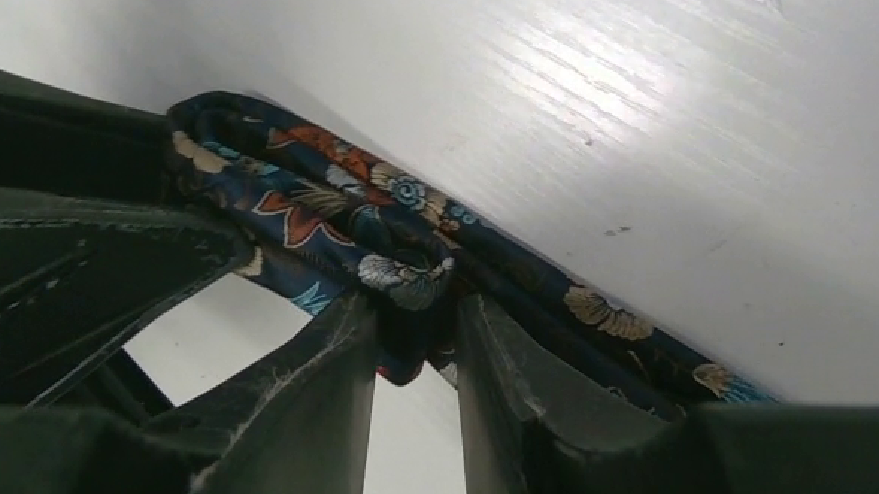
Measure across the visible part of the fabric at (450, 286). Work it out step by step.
Actual size ≈ 4.3 cm
Edge pixels: (392, 381), (489, 224)
Size in pixels = √((489 − 392)² + (381 − 224)²) = 185 px
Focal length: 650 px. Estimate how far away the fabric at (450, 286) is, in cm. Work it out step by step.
Depth = focal length × actual size / size in pixels = 650 × 4.3 / 185 = 15.1 cm
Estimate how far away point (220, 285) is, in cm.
23.4
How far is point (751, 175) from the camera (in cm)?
11.6
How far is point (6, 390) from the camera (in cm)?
14.5
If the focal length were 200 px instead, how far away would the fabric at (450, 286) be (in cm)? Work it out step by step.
Depth = focal length × actual size / size in pixels = 200 × 4.3 / 185 = 4.6 cm
